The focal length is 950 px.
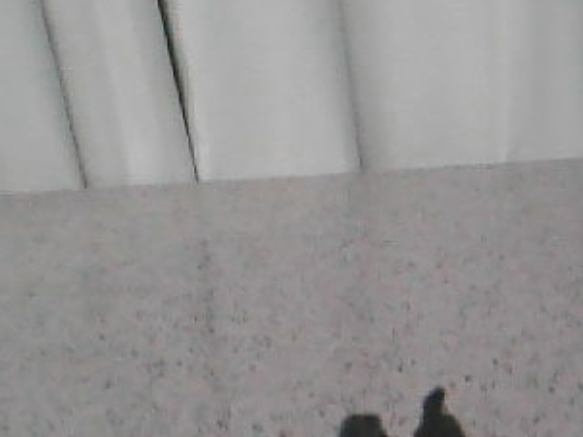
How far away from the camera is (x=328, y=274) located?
18.10 inches

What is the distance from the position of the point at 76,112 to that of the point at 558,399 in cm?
40.3

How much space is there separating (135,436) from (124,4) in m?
0.323

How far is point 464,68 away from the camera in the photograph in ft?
1.951

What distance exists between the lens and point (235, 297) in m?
0.446

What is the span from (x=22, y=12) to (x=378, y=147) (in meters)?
0.237

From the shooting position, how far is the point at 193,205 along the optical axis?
584 mm

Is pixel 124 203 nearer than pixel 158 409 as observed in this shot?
No

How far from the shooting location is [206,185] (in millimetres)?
619

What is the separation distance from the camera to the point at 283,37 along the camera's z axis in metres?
0.586

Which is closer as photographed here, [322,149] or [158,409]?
[158,409]

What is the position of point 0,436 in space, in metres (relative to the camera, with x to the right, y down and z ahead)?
(-0.103, 0.078, 0.358)

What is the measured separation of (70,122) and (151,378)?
0.294m

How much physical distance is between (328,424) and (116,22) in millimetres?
345

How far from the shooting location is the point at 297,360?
38.0 cm

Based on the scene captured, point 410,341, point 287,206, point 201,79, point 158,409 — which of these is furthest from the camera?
point 201,79

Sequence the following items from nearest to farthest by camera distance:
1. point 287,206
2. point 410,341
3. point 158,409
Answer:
point 158,409 → point 410,341 → point 287,206

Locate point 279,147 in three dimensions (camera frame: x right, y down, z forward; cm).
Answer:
(-0.7, -4.6, 61.3)

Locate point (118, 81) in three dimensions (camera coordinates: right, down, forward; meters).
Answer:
(-0.107, -0.086, 0.611)

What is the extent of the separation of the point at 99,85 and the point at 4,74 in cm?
5.6

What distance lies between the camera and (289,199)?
571mm

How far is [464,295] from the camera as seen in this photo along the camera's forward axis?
418mm

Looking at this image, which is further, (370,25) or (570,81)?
(370,25)
